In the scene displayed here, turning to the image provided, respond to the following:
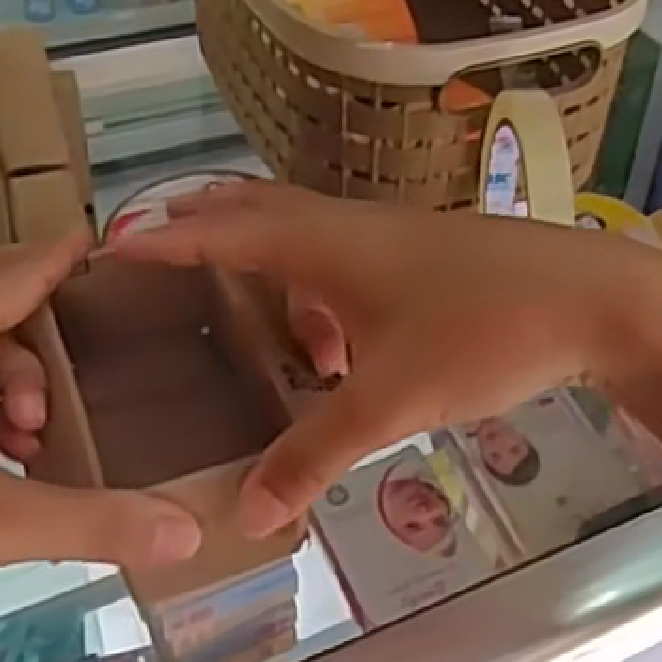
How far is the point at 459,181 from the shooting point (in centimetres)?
42.9

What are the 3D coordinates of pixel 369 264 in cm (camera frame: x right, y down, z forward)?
(1.0, -1.7, 28.0)

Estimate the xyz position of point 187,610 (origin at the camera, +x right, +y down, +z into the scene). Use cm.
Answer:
(-6.3, 12.4, 52.9)

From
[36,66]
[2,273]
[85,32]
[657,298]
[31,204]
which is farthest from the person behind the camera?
[85,32]

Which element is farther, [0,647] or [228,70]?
[0,647]

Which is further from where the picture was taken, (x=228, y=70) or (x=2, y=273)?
(x=228, y=70)

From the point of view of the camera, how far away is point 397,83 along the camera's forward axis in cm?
38.2

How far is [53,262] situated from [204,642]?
25.4 cm

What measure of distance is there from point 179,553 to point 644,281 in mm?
141

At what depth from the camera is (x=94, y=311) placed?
1.327 ft

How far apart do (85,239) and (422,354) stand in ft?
0.447

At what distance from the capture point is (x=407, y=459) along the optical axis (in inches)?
24.69

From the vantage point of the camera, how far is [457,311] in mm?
267

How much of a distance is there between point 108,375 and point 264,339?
0.090m

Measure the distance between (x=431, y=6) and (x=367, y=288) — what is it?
1.137ft

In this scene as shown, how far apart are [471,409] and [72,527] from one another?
10.2 centimetres

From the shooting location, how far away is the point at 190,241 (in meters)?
0.324

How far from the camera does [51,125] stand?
0.450 metres

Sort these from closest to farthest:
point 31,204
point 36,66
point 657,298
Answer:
point 657,298, point 31,204, point 36,66

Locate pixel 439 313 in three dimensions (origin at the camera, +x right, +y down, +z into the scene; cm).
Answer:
(2.6, -0.5, 26.9)

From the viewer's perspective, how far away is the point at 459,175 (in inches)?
16.82

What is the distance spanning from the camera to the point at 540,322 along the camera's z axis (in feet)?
0.856
